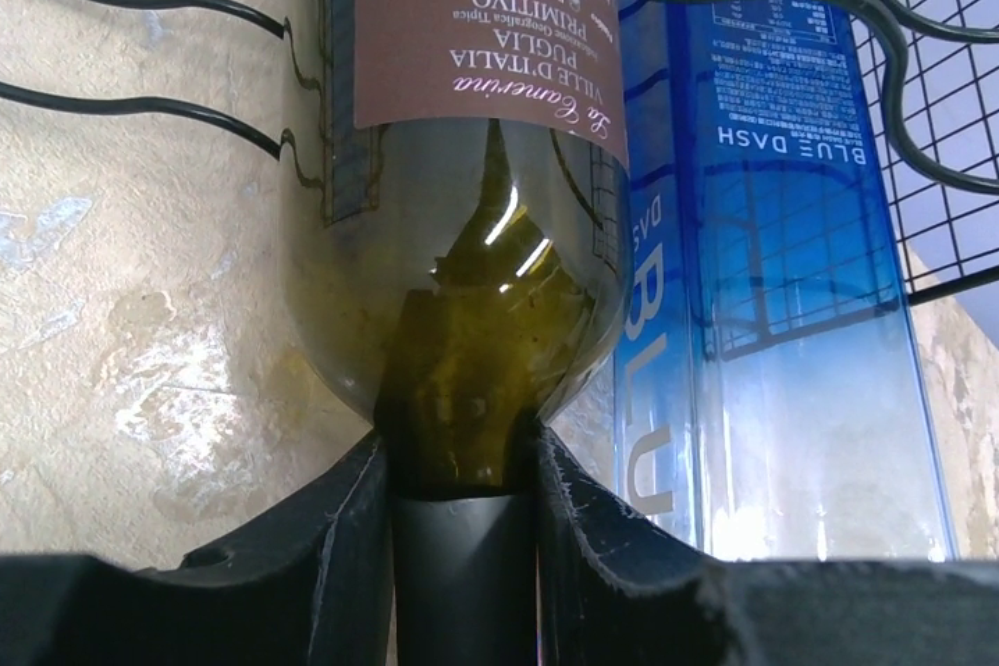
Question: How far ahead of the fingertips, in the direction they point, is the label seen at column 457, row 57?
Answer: Approx. 1.8cm.

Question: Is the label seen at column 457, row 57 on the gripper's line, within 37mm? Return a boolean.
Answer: False

